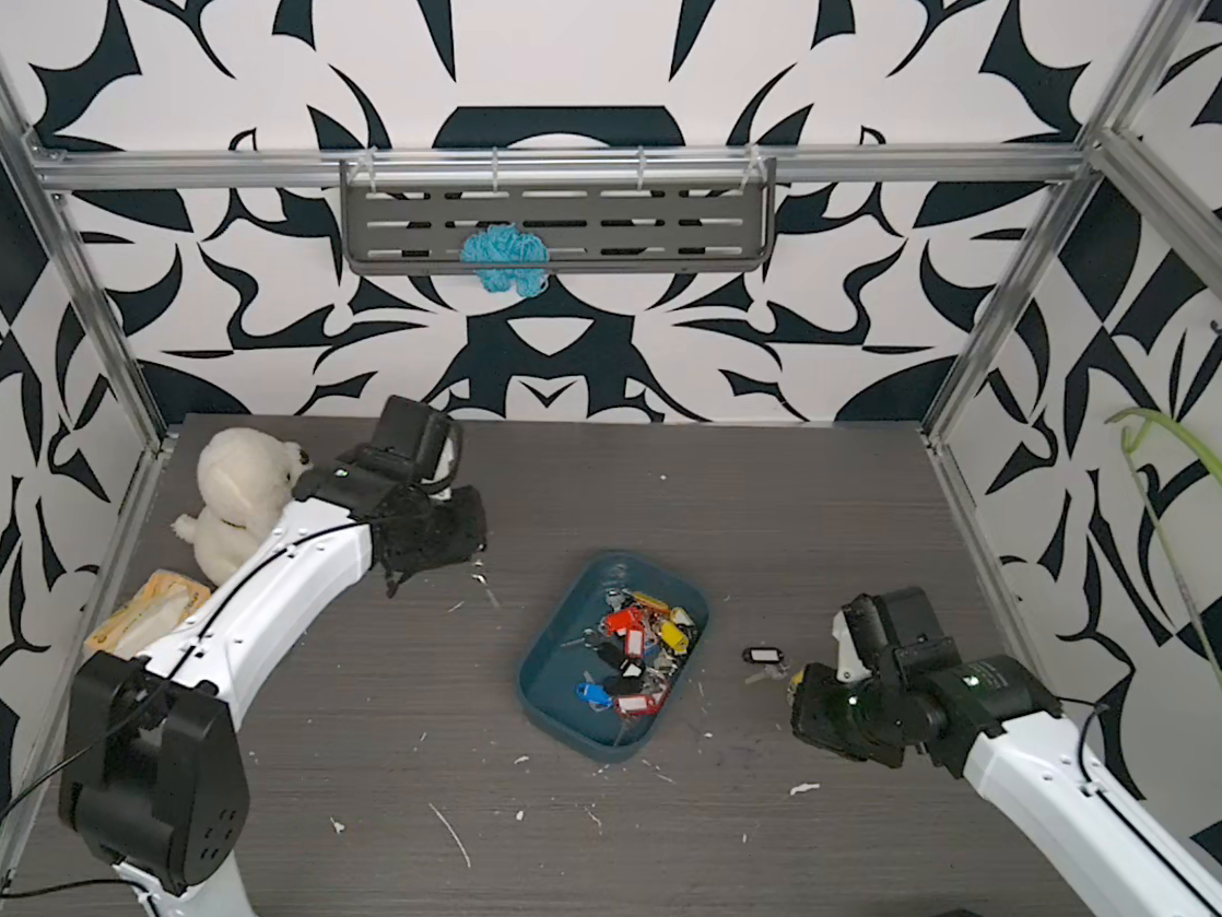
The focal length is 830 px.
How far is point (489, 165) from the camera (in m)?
0.924
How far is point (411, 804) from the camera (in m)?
0.877
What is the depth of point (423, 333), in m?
1.139
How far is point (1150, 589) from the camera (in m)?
0.872
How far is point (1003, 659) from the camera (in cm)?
58.9
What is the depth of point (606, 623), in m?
1.008
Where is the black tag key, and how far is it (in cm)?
(771, 661), 98.5 cm
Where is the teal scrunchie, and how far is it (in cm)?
(505, 258), 92.3 cm
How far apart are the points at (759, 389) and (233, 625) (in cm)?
92.7
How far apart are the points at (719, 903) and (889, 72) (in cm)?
88.1
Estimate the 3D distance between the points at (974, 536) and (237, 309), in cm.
106.4
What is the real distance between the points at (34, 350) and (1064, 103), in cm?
119.0
